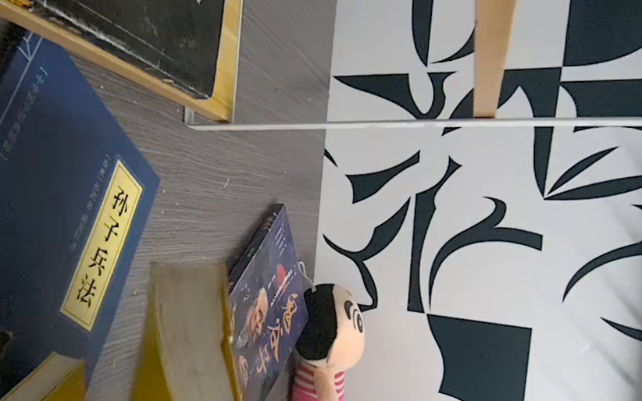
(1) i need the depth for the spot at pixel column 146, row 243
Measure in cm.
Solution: around 34.8 cm
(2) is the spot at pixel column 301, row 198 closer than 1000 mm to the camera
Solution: yes
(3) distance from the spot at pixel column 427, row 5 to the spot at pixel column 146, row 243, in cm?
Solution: around 63.1 cm
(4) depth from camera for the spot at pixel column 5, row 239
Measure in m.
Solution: around 0.214 m
